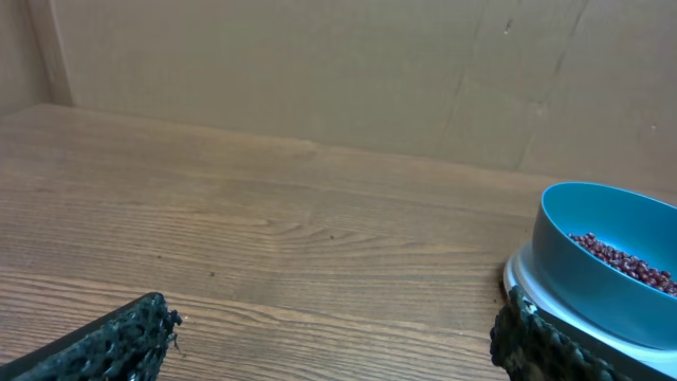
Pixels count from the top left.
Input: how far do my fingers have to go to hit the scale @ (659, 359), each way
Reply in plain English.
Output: About 24.7 cm to the right, 15.9 cm down and 10.9 cm forward.
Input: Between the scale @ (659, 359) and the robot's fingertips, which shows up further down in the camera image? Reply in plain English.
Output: In the camera image, the scale @ (659, 359) appears further down.
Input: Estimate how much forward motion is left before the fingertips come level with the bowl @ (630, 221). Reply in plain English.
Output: Around 22.6 cm to go.
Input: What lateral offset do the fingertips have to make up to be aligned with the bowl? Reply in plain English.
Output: Estimate: 29.5 cm to the right.
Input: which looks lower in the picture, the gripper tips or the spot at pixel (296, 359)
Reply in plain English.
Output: The spot at pixel (296, 359) is lower in the picture.
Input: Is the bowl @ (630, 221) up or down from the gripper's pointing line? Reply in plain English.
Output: In the gripper's own frame, pointing straight at the bowl @ (630, 221) requires the gripper to move down.
